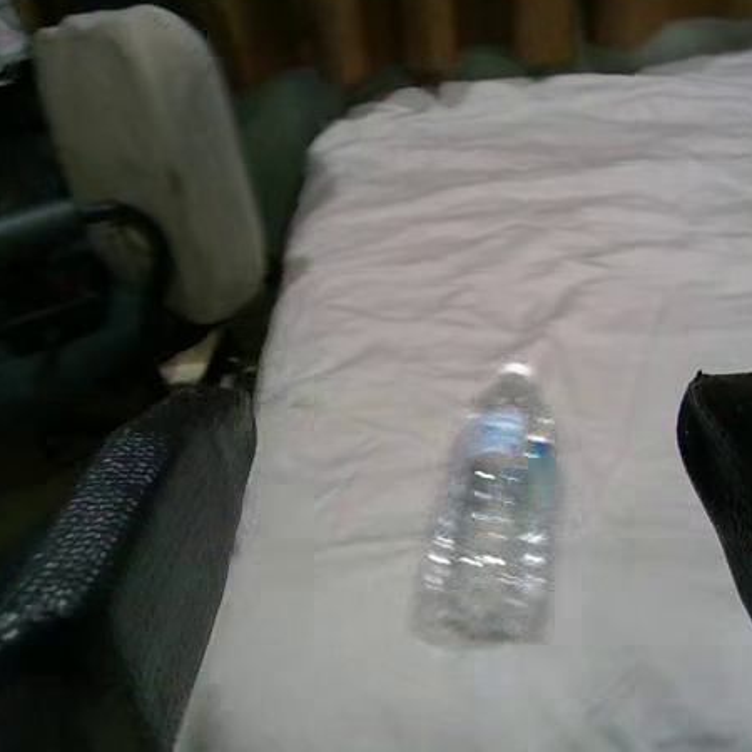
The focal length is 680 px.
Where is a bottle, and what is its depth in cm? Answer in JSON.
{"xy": [495, 510], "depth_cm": 43.9}
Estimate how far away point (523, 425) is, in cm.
49.5
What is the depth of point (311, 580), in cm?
41.7
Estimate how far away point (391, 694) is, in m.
0.36
